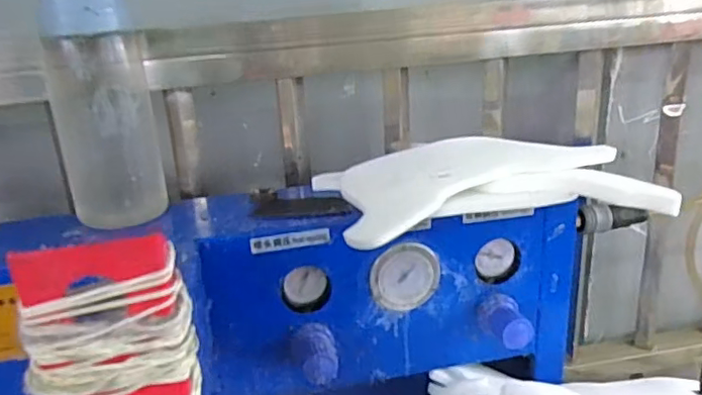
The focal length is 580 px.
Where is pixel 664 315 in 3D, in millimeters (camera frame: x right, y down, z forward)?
(380, 146, 727)

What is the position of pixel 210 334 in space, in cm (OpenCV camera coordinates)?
(-11.1, 10.9, 44.4)

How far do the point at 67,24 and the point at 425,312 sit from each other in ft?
1.158

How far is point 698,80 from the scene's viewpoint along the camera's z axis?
0.671 metres

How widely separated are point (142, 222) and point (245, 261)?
0.091m

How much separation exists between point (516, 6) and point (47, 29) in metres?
0.393

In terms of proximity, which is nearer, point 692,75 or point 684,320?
point 692,75

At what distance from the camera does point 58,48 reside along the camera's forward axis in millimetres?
417

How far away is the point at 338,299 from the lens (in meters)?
0.466

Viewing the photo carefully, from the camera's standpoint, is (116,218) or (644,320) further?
(644,320)

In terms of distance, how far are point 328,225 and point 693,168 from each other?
496 mm

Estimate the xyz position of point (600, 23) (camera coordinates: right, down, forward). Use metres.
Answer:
(0.233, -0.161, 0.575)

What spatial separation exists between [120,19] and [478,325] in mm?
377

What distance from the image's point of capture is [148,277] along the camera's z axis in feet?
0.739

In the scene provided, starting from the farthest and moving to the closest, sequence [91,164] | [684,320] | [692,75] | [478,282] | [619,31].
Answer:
[684,320] → [692,75] → [619,31] → [478,282] → [91,164]

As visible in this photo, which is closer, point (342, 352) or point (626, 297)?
point (342, 352)

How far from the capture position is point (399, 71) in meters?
0.561

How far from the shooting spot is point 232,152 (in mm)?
677

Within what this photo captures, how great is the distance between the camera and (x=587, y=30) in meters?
0.577

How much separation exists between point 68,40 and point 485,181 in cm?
32.6

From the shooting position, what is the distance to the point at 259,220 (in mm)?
451

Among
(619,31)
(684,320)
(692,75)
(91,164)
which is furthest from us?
(684,320)

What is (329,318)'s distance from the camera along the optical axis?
467 mm
